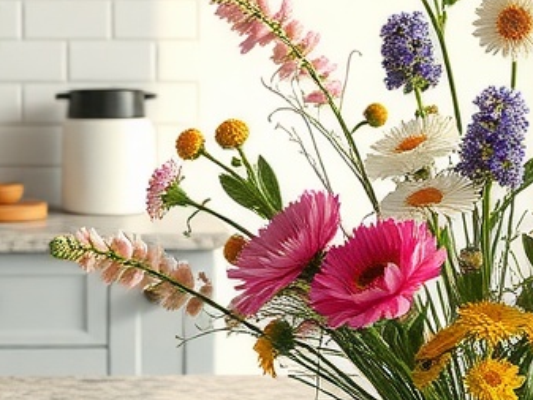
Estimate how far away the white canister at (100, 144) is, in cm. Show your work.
Opposite edges: (105, 88), (105, 217)
True size ≈ 29.2 cm
Size in pixels = 217 - 88 = 129 px
Focal length ≈ 1400 px
Distance from the camera = focal length * true size / size in pixels = 1400 * 29.2 / 129 = 316.9 cm
